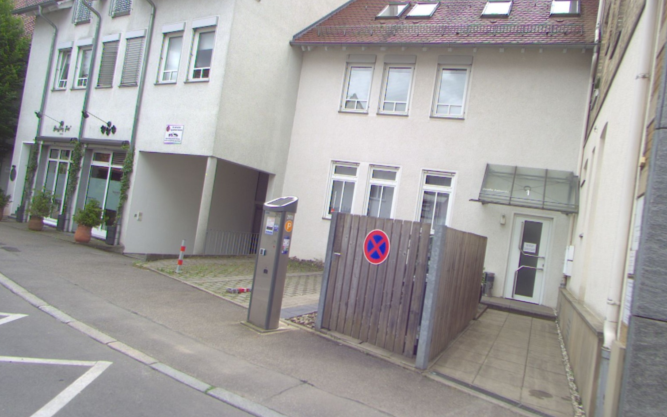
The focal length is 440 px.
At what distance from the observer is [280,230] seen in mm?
5773

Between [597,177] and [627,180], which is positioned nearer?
[627,180]

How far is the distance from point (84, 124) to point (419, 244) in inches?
563

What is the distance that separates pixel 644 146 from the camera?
3812 millimetres

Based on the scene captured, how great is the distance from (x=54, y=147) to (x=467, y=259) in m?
16.7

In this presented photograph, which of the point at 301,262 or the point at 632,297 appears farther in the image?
the point at 301,262

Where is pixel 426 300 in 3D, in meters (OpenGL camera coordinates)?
(1.11, -1.06, -5.07)

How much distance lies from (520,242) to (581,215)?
6.03ft

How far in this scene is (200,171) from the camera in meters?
15.4

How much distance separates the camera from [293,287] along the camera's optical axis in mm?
9305

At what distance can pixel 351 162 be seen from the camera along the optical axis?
13.2 m

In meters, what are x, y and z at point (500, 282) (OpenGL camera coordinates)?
(4.44, -1.90, -11.21)

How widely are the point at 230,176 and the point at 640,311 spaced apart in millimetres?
14778

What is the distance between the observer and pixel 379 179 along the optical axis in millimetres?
13253

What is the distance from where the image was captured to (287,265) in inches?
231

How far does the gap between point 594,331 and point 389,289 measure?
225 cm

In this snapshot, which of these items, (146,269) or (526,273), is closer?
(146,269)

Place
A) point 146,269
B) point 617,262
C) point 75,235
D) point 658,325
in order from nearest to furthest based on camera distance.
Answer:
point 658,325 < point 617,262 < point 146,269 < point 75,235

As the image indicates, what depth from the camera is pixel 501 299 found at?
11.0m

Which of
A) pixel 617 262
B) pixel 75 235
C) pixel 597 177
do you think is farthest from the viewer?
pixel 75 235

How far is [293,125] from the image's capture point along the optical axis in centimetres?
1415

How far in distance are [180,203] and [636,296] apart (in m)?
13.7

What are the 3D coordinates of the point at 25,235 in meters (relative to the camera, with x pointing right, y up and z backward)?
(-8.78, -0.76, -13.23)
